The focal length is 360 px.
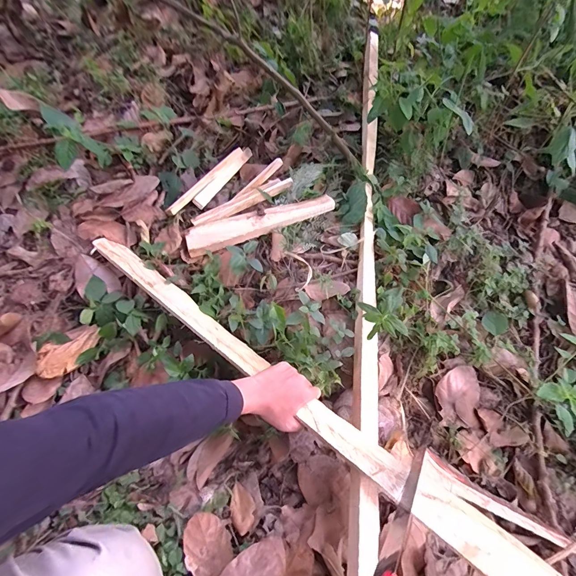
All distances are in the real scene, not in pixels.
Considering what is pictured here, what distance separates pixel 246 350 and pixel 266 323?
0.203ft

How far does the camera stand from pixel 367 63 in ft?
3.508

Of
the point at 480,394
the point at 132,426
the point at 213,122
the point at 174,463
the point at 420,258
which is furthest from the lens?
the point at 213,122

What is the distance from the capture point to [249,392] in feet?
1.735

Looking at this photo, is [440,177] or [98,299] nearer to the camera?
[98,299]

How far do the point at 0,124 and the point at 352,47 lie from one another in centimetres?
107.6

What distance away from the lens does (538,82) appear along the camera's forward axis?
1088mm

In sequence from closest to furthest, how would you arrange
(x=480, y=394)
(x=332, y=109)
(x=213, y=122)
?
(x=480, y=394) < (x=213, y=122) < (x=332, y=109)

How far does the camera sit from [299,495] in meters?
0.607

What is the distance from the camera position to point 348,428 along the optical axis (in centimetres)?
58.6

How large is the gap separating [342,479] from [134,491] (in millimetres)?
347

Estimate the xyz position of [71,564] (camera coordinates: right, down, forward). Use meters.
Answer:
(-0.151, 0.193, 0.249)

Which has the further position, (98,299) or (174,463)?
(98,299)

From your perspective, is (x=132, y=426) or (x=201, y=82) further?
(x=201, y=82)

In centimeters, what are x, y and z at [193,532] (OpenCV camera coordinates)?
(-14.9, 38.5, 55.9)

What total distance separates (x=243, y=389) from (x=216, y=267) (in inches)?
12.29

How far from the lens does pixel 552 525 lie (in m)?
0.598

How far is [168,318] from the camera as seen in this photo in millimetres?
713

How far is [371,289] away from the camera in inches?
28.62

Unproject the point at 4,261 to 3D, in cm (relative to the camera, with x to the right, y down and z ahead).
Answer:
(-62.5, -5.8, 78.5)

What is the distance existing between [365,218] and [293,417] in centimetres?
46.5

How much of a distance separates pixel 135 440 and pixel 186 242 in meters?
0.522

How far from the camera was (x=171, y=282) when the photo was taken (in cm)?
74.4
